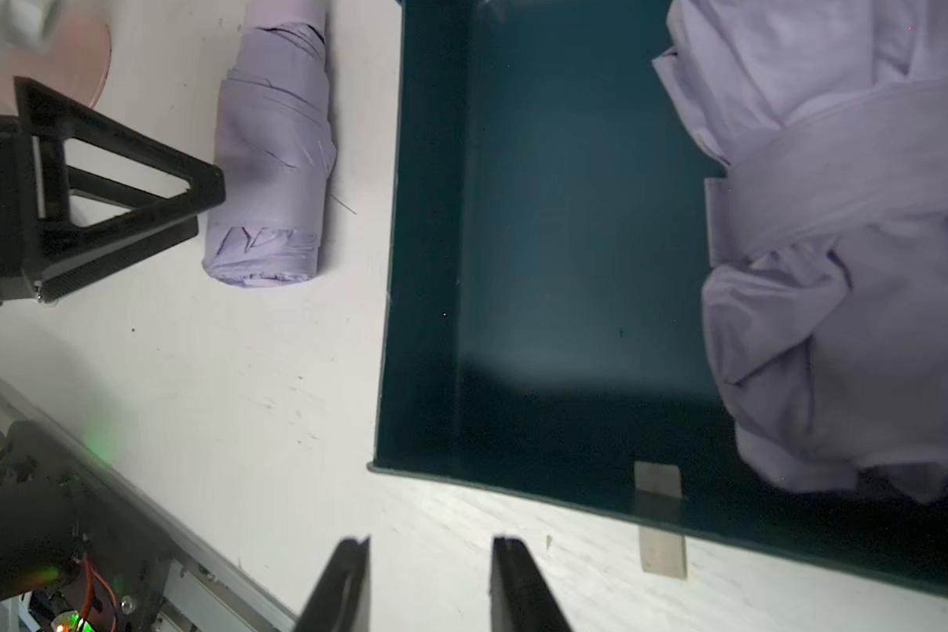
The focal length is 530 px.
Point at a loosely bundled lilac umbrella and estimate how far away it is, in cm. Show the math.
Position in the image: (275, 149)
Edge pixels: (221, 89), (328, 100)
Size in the image = sqrt((328 - 221)**2 + (100 - 89)**2) = 108 px
Physical size ~ 5.7 cm
Distance = focal length * physical size / size in the image = 530 * 5.7 / 108 = 28.0 cm
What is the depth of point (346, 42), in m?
0.296
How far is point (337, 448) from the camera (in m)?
0.264
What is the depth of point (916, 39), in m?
0.122
